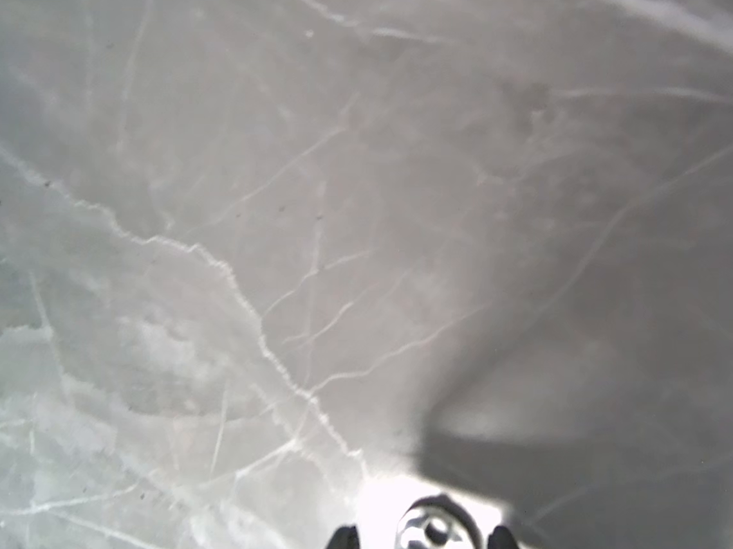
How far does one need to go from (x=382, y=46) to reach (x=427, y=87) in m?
0.014

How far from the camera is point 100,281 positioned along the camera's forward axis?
0.530 ft

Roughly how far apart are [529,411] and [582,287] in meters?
0.028

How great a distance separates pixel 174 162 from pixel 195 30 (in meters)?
0.034

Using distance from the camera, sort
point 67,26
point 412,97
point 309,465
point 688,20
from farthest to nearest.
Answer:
point 67,26 > point 309,465 > point 412,97 > point 688,20

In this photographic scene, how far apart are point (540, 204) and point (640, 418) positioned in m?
0.045

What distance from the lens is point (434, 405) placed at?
10.2cm

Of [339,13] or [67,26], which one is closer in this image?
[339,13]

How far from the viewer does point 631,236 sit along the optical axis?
77 mm

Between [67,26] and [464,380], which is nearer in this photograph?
[464,380]

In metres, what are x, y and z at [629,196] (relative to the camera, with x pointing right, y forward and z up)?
(0.049, 0.077, 0.014)

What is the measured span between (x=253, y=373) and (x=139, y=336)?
0.163 feet

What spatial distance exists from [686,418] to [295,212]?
0.321 ft

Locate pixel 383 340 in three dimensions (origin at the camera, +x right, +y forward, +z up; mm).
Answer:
(5, 107, -15)

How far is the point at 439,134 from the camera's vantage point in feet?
0.310

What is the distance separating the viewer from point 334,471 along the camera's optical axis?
0.391 ft

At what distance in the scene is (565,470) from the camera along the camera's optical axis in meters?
0.087

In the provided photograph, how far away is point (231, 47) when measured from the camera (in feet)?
0.397

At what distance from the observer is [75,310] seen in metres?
0.171

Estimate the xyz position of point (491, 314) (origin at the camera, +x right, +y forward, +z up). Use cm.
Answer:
(2.8, 9.2, -0.8)

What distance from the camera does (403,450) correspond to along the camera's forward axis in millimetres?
107

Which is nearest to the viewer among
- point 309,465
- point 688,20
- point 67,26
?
point 688,20
